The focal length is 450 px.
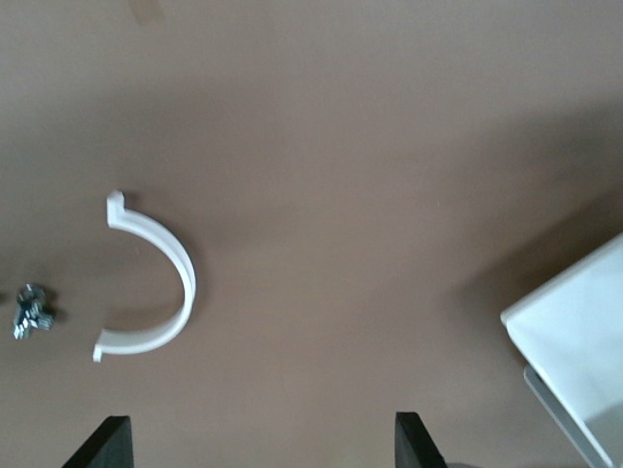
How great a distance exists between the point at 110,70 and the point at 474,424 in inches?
23.41

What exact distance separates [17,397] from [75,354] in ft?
0.343

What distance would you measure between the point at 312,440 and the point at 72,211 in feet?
1.349

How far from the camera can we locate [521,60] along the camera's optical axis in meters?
0.398

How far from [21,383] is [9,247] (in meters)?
0.184

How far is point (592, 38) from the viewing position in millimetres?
396

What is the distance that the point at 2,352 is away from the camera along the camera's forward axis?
0.485m

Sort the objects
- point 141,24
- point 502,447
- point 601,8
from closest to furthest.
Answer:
1. point 141,24
2. point 601,8
3. point 502,447

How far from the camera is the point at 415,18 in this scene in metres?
0.377

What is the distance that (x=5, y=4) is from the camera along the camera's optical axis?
13.67 inches

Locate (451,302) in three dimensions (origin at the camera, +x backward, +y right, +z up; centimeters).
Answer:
(-50.3, 15.6, -7.8)

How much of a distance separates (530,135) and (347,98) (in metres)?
0.177

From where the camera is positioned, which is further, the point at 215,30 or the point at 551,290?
the point at 551,290

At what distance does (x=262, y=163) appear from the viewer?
0.418 meters

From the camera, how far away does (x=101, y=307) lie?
470 mm

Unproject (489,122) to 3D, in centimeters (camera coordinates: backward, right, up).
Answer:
(-41.9, 16.2, 10.2)

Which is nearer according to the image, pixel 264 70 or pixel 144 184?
pixel 264 70

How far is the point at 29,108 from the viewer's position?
1.246 ft

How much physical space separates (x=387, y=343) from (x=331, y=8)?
35.3 cm

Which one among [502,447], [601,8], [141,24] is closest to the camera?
[141,24]

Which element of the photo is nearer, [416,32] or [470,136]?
[416,32]

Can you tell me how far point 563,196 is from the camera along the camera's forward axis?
45.7cm

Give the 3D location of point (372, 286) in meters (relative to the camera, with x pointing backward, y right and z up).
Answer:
(-0.485, 0.066, -0.058)
